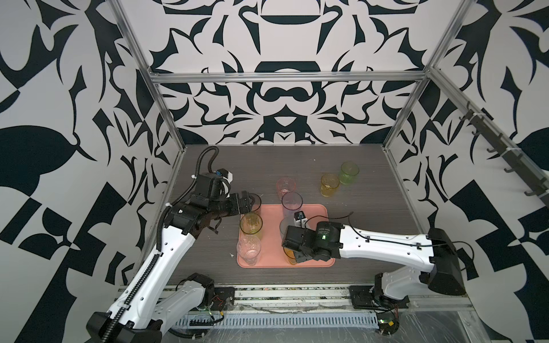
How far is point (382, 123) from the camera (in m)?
1.189
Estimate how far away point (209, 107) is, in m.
1.096
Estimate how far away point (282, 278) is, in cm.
80.4
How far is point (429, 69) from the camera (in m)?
0.922
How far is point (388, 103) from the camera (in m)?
1.095
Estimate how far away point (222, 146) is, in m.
1.245
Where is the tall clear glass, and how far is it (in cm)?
(249, 249), 85.0 cm
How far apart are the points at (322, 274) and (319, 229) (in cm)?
38.4
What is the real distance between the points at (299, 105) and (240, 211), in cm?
67.5
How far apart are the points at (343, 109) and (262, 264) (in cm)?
83.5
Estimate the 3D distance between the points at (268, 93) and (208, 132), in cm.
41.3
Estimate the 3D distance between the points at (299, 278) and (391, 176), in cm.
70.7
